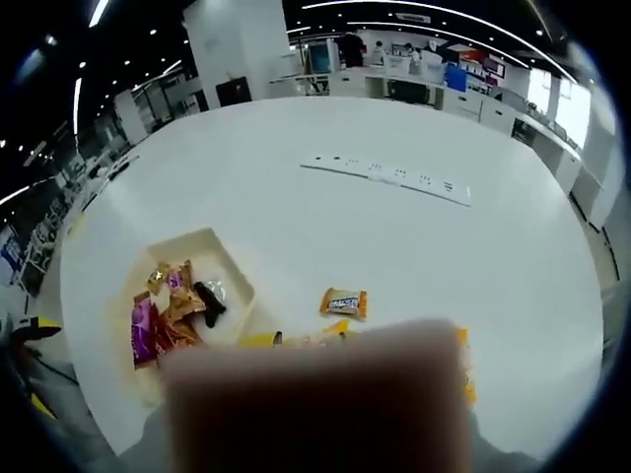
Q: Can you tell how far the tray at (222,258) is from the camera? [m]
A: That's 0.210 m.
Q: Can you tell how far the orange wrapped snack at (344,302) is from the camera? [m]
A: That's 0.178 m.
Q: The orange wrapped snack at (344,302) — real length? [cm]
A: My estimate is 4.1 cm.
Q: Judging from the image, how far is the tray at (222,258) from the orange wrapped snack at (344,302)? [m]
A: Best guess: 0.134 m.
